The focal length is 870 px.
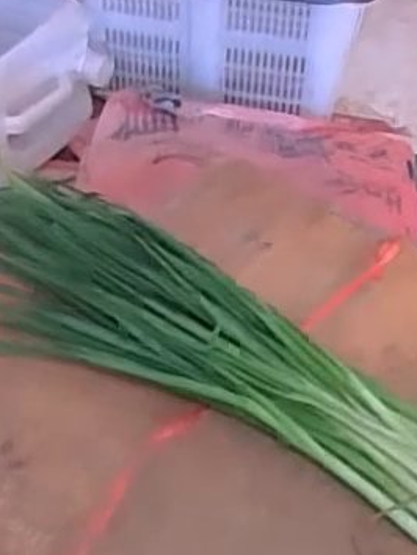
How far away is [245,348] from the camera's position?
0.560m

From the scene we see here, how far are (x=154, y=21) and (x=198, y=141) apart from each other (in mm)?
283

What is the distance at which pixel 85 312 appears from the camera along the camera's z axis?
595 millimetres

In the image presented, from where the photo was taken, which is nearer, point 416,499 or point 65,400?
point 416,499

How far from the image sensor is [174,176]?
1.070 meters

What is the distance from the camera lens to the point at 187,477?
0.528 metres

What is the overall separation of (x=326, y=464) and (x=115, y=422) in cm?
13.0

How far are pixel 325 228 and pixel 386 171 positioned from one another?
55.2cm

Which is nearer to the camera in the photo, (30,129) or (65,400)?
(65,400)

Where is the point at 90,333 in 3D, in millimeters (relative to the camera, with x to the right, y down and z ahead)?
(-79, 36, 587)

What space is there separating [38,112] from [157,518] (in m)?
0.824

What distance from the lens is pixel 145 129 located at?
1.202 metres

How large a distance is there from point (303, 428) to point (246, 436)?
3.5 centimetres

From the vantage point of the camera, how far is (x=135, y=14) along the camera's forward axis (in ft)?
4.265

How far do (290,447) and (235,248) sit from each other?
0.635 ft

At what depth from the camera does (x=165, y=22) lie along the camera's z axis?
130.1cm

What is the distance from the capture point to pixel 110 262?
61.8 centimetres

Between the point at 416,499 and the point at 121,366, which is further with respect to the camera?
the point at 121,366

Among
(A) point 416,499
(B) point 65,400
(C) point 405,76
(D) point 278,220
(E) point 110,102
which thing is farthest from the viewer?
(C) point 405,76

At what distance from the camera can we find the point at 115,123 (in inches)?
46.07

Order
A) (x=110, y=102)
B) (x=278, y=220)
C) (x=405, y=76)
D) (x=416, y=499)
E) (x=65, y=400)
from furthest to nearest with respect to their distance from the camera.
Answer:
(x=405, y=76) → (x=110, y=102) → (x=278, y=220) → (x=65, y=400) → (x=416, y=499)

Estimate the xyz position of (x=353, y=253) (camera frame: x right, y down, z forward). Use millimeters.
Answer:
(109, -19, 663)

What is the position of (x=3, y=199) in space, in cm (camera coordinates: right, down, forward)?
(-16.2, -6.1, 68.4)
